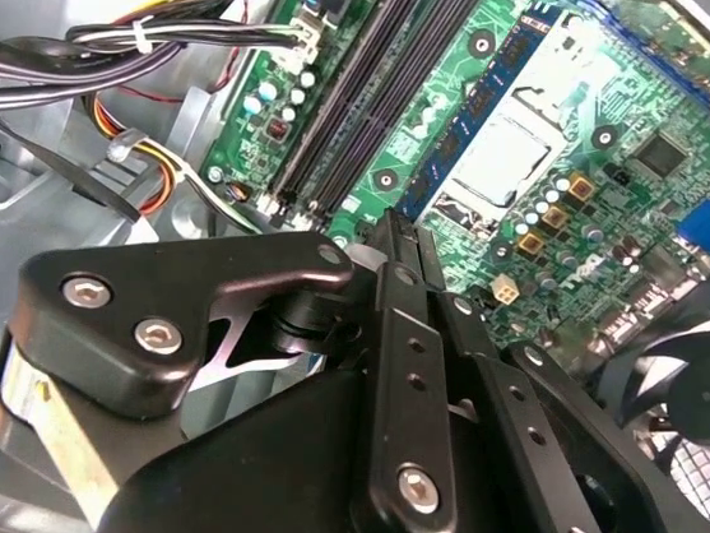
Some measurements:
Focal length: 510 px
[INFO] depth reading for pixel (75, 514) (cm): 21.0
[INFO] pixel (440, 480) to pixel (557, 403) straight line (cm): 5.4
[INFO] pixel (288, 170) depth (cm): 23.6
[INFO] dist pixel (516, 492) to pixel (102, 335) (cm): 6.4
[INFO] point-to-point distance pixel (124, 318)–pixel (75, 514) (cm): 18.6
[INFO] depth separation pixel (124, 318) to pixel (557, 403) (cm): 3.5
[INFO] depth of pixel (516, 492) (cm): 7.4
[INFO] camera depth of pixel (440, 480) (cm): 6.7
